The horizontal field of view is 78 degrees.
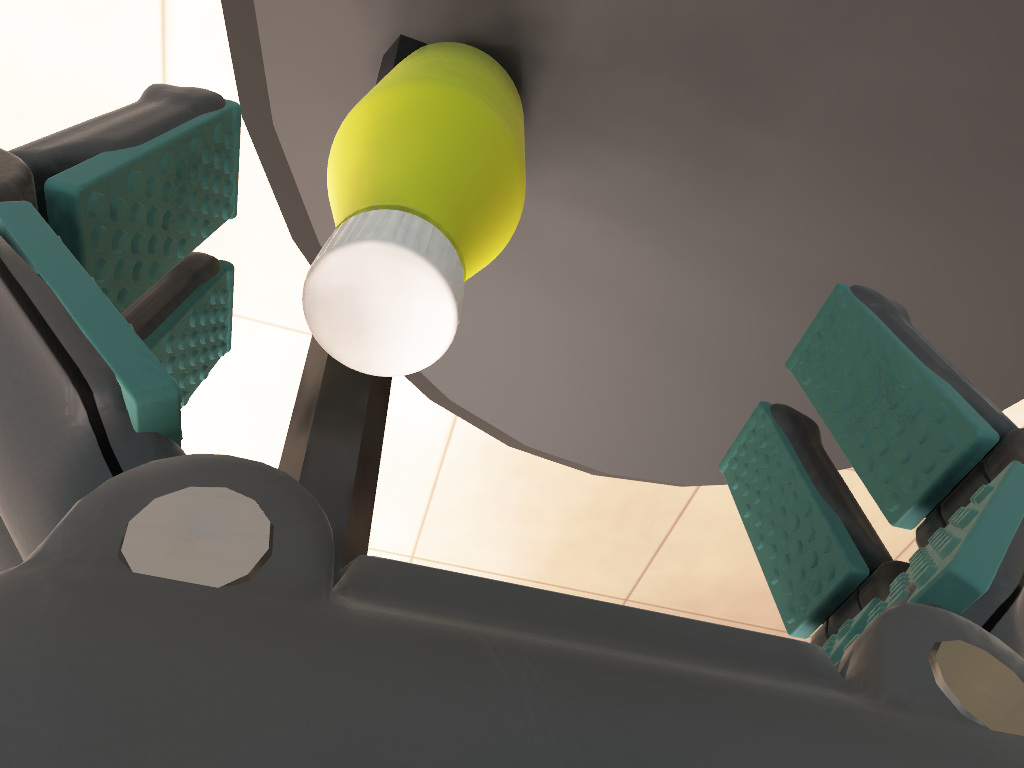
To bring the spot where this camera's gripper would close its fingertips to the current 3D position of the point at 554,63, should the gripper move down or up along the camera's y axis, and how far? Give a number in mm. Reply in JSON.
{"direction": "up", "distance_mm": 107}

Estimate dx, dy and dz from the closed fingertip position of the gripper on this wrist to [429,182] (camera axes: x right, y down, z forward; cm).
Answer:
(-2.0, -3.0, 1.0)

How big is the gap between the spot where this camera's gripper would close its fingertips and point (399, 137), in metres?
0.055

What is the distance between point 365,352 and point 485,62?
14.1 centimetres

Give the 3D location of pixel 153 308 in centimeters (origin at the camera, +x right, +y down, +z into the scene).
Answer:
(-5.8, -1.2, 10.3)

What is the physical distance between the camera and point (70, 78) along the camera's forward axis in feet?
1.759

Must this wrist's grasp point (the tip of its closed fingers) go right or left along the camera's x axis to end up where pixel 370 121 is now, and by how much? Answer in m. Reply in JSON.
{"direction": "left", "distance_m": 0.037}

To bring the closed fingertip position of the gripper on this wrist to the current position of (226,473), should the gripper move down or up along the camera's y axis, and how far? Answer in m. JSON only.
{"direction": "down", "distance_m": 0.020}

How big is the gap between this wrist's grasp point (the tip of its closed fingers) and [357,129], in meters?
0.070

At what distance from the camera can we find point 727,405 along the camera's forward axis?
12.93 inches

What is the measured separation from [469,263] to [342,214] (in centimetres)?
3.0

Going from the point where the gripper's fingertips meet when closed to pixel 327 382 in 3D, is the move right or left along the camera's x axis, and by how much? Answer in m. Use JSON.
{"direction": "left", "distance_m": 0.041}

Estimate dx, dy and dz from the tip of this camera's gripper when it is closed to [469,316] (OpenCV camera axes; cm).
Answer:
(-2.2, -1.8, 17.2)

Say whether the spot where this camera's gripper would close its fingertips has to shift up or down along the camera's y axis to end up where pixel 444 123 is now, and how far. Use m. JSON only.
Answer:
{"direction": "up", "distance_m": 0.049}

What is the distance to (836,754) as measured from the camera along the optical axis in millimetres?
37

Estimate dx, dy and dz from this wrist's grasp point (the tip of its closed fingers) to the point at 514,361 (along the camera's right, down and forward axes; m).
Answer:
(-0.001, 0.003, 0.186)

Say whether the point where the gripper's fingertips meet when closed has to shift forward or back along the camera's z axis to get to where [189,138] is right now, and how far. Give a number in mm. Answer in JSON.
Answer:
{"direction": "back", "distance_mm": 37}

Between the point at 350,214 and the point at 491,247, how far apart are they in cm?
4.5

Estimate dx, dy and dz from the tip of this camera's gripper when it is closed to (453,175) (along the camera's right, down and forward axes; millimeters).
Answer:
(-15, -33, 16)

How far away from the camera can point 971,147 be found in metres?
0.254
